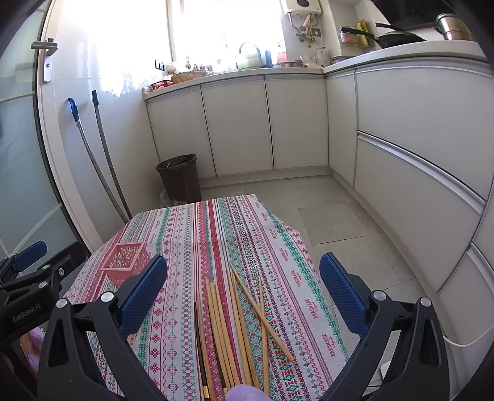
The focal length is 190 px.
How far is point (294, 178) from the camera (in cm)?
132.0
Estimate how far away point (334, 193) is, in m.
1.079
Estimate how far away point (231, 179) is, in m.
1.341
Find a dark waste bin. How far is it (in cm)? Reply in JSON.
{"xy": [177, 171], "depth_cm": 101.0}
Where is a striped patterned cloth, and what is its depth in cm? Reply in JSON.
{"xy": [199, 237], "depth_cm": 45.9}
